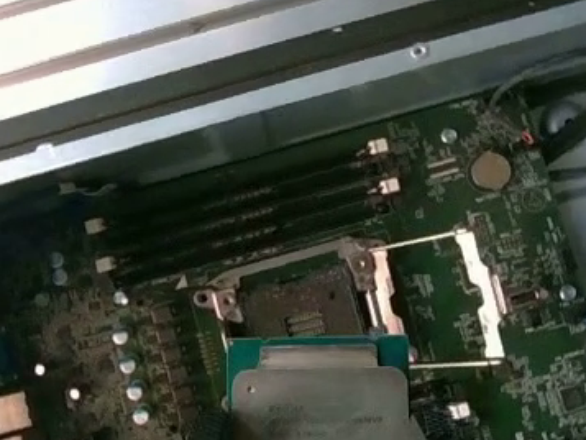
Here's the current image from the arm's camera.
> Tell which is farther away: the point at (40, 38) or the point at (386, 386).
The more distant is the point at (40, 38).
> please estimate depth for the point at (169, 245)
338 mm from the camera.
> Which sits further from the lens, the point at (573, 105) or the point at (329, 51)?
My answer is the point at (573, 105).
